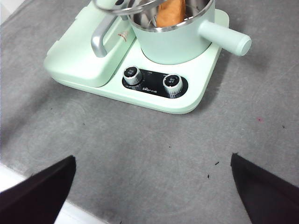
Operator: How big is the sideways gap from the hand to the orange-brown potato at [170, 13], and which way?
Robot: 0.030 metres to the right
Operator: Depth estimate for the orange-brown potato at [170, 13], please.
Robot: 0.364 metres
Operator: Find the gripper-frame vertical offset from the pointing axis to the orange-brown potato at [170, 13].
Robot: 0.098 metres up
